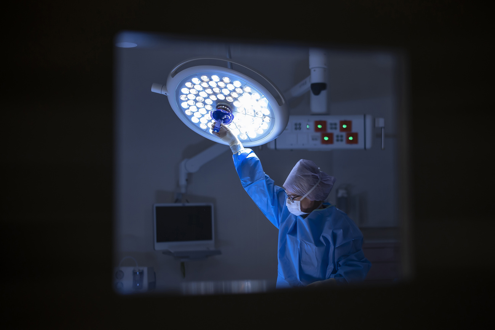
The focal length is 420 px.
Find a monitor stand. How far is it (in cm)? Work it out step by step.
Pixel: (190, 256)
Edges: (163, 254), (221, 252)
Span in the image = √((221 - 163)² + (254 - 252)²) = 58 px
Actual span ≈ 38.8 cm
Distance from the camera = focal length · actual span / span in the image = 420 · 38.8 / 58 = 281.0 cm
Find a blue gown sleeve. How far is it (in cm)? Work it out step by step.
Pixel: (260, 185)
Edges: (239, 152), (280, 225)
Span in the image = √((280 - 239)² + (225 - 152)²) = 84 px
Actual span ≈ 45.8 cm
Distance from the camera = focal length · actual span / span in the image = 420 · 45.8 / 84 = 229.0 cm
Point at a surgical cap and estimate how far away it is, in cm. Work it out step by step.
Pixel: (308, 181)
Edges: (288, 174), (331, 188)
Span in the image = √((331 - 288)² + (188 - 174)²) = 45 px
Actual span ≈ 23.4 cm
Distance from the camera = focal length · actual span / span in the image = 420 · 23.4 / 45 = 218.4 cm
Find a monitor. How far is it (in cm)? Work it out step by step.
Pixel: (183, 226)
Edges: (154, 225), (214, 227)
Span in the image = √((214 - 154)² + (227 - 225)²) = 60 px
Actual span ≈ 41.2 cm
Distance from the camera = focal length · actual span / span in the image = 420 · 41.2 / 60 = 288.4 cm
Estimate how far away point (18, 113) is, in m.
0.92
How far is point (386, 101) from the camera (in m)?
3.21
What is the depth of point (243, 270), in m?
3.12
